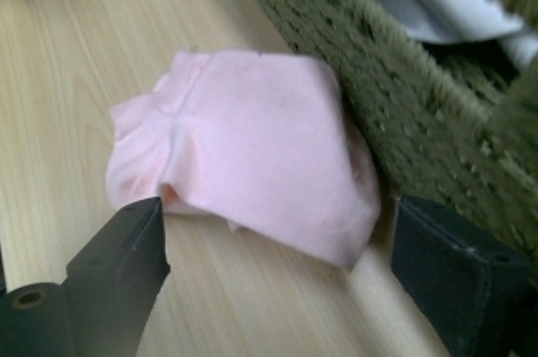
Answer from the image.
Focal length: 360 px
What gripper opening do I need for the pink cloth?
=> 7.9 cm
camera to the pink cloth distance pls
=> 16.1 cm
